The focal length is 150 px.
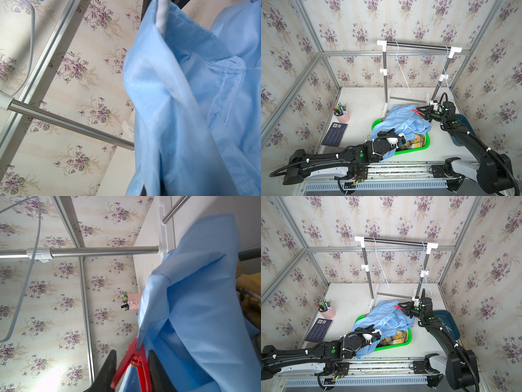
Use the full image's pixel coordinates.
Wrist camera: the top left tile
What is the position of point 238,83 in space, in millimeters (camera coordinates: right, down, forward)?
(129, -17, 163)

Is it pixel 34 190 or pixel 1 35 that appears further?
pixel 34 190

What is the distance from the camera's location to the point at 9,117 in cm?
56.4

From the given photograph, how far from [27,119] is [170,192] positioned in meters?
0.659

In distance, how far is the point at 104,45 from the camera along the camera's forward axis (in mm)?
688

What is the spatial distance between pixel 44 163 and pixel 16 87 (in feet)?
0.916

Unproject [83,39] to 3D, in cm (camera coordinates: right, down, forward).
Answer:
(-18.1, -22.0, 66.2)

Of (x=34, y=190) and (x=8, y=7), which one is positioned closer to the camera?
(x=8, y=7)

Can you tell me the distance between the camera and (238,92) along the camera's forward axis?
161 millimetres

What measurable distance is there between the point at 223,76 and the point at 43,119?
0.363 m

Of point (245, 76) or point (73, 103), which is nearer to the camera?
point (245, 76)

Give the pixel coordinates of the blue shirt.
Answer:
(198,109)

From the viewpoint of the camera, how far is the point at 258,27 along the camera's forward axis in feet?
0.522

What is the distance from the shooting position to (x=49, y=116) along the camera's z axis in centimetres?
36.9

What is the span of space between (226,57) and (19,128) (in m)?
0.684

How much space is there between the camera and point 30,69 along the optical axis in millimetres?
617

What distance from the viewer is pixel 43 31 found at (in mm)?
620

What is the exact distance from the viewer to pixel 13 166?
61.2 cm
